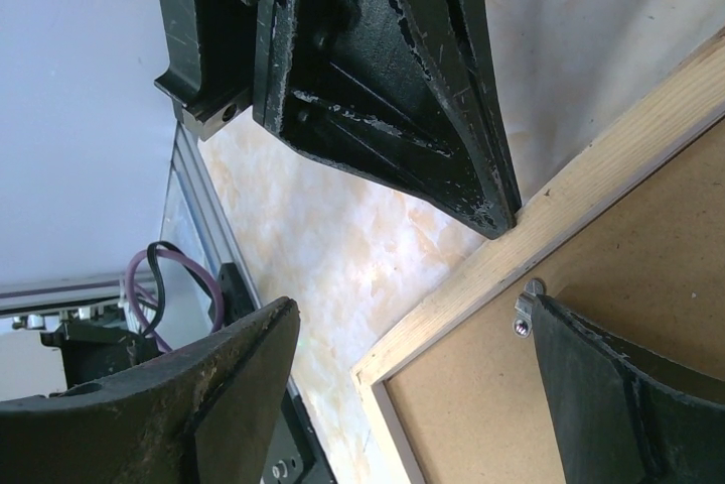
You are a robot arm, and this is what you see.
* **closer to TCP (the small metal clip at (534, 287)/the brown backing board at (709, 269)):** The small metal clip
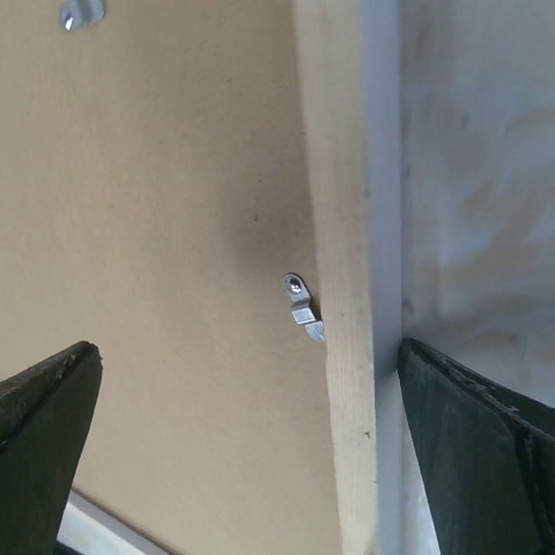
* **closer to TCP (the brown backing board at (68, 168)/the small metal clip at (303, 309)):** The small metal clip
